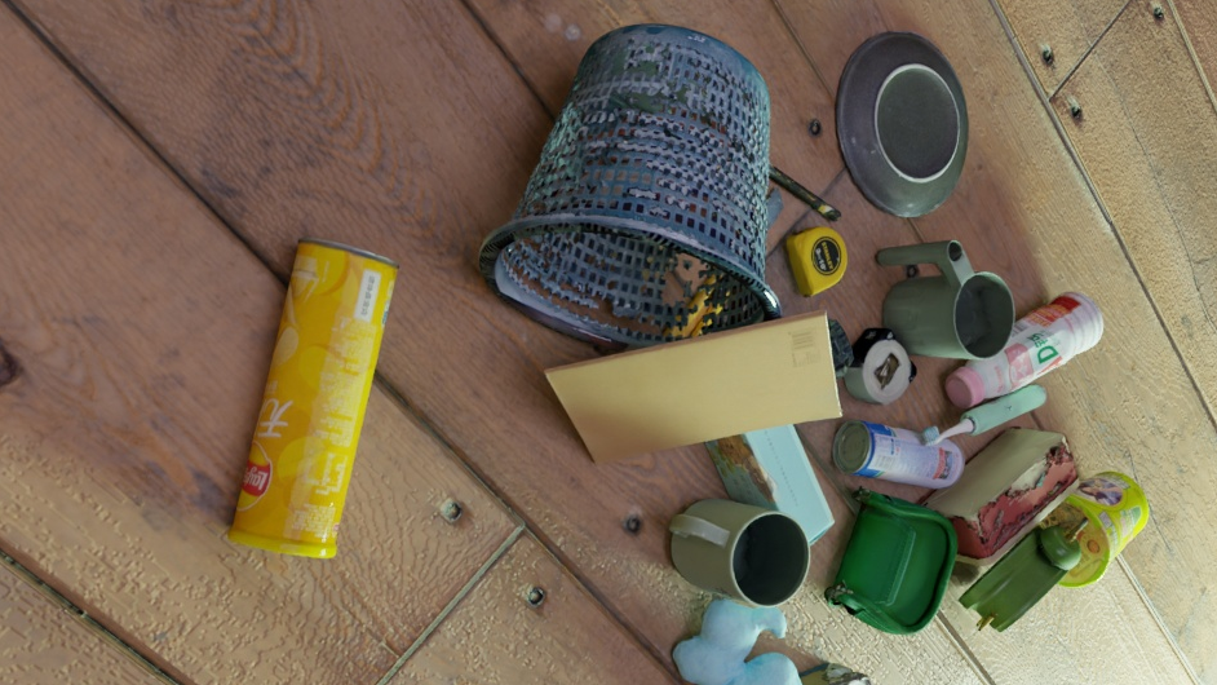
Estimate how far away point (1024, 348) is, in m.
1.222
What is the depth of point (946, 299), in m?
1.106
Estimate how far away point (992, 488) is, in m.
1.194
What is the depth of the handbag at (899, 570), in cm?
116.2
